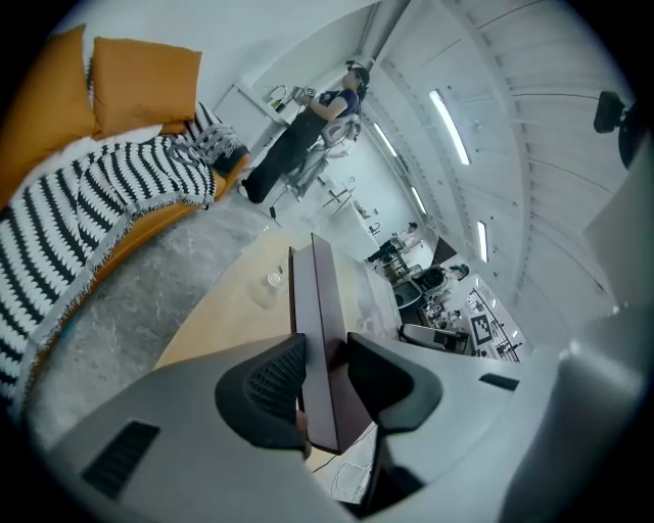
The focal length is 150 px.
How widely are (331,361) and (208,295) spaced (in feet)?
1.30

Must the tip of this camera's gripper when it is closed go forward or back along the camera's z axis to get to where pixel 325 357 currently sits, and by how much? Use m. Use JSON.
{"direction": "back", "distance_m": 0.023}

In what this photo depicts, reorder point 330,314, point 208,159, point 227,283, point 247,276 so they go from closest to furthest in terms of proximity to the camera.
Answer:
point 330,314
point 227,283
point 247,276
point 208,159

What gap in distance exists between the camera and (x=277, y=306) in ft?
1.64

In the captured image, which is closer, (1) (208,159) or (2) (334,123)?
(1) (208,159)

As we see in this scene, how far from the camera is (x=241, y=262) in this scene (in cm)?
48.4

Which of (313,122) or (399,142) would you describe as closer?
(313,122)

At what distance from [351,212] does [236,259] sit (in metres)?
3.33

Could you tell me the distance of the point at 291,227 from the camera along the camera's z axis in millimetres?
1932

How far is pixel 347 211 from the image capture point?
367.9 centimetres

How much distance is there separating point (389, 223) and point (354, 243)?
289.8 centimetres

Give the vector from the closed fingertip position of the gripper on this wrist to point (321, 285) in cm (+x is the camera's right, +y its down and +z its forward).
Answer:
(-0.9, -3.2, 0.4)

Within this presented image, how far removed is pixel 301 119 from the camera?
3.334ft

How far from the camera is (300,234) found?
6.651ft

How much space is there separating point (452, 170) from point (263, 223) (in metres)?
3.85

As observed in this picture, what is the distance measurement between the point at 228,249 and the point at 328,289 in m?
1.10

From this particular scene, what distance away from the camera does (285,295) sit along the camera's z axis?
1.832 ft

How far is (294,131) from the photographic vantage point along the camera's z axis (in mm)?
1069

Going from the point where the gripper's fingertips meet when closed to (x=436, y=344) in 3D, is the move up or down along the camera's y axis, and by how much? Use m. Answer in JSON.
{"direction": "down", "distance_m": 0.086}

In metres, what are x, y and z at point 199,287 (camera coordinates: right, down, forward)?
(-0.669, 0.167, 0.707)

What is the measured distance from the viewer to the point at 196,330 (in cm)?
27.6

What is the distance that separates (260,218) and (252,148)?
0.66m

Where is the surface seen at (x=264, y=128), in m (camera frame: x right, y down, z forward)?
(-0.463, -1.013, 0.970)

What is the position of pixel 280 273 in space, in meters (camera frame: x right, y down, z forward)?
(-0.170, 0.065, 0.604)

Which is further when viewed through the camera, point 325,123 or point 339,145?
point 339,145

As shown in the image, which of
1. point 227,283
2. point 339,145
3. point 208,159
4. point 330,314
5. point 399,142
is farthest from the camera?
point 399,142

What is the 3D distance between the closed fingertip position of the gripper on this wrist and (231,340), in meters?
0.35
